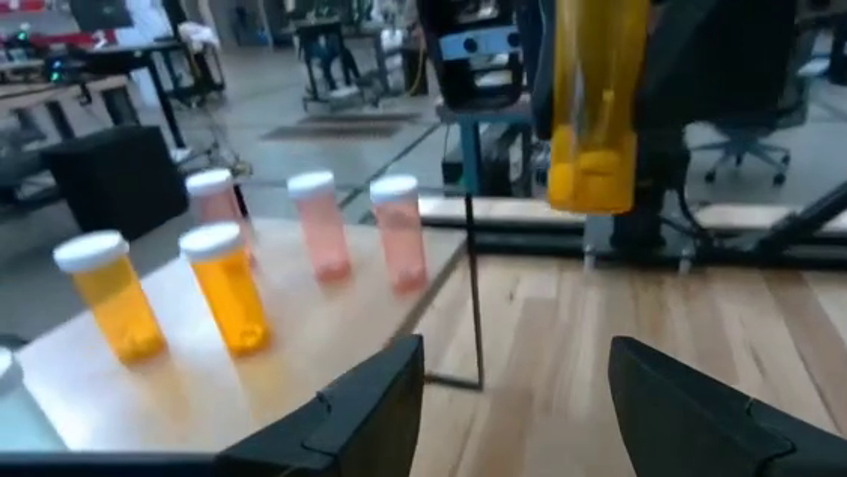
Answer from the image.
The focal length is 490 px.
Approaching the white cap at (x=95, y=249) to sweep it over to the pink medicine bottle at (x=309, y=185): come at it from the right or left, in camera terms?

left

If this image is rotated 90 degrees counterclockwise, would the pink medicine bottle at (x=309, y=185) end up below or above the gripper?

below

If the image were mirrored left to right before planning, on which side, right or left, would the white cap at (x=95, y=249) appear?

right

